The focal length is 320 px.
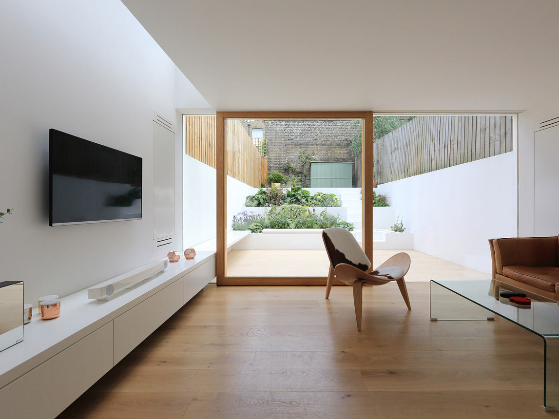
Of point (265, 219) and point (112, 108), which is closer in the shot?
point (112, 108)

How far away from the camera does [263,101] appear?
4.04m

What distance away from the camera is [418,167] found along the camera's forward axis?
6337 mm

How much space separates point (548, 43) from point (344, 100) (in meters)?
1.98

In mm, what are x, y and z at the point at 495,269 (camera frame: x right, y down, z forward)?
(2419, 672, 3526)

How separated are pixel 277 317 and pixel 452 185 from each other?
4.15 meters

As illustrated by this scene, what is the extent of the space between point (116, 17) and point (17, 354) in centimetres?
292

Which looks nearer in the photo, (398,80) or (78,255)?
(78,255)

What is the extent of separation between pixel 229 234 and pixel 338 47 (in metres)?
2.87

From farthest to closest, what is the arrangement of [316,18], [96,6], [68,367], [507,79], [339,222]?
[339,222] > [507,79] > [96,6] > [316,18] > [68,367]

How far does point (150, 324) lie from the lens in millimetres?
2426

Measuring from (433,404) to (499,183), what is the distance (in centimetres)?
397

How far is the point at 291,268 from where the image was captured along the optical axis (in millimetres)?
4540

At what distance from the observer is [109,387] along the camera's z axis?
6.48ft

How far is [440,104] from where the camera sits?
412 centimetres

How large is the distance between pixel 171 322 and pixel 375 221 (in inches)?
145

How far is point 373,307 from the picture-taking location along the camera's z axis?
347 cm

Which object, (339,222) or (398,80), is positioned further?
(339,222)

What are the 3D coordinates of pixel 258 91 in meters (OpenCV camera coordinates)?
(-0.24, -1.35, 3.67)

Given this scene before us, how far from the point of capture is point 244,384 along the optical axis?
6.47 feet

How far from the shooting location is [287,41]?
8.40 ft

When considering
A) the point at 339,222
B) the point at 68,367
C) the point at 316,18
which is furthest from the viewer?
the point at 339,222

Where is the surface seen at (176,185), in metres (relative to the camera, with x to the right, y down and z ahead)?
(-1.44, -0.34, 4.51)
